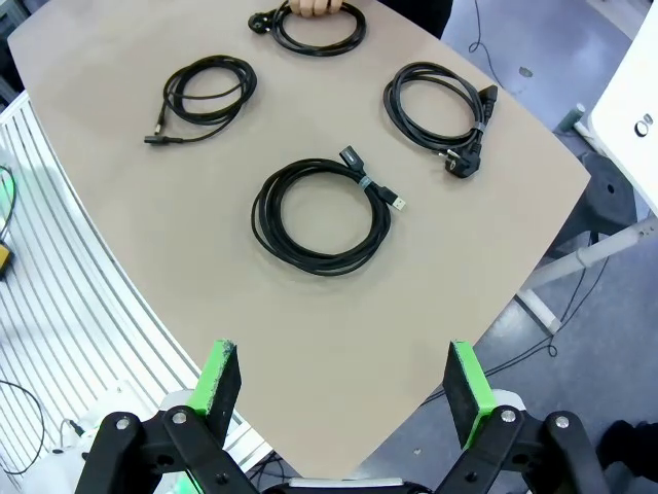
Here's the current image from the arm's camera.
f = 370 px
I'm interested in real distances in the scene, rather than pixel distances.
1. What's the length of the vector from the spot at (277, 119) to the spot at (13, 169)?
0.677 m
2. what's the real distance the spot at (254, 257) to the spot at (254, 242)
0.019 m
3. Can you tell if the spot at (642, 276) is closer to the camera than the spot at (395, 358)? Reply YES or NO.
NO
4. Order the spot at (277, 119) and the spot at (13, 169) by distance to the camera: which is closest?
the spot at (277, 119)
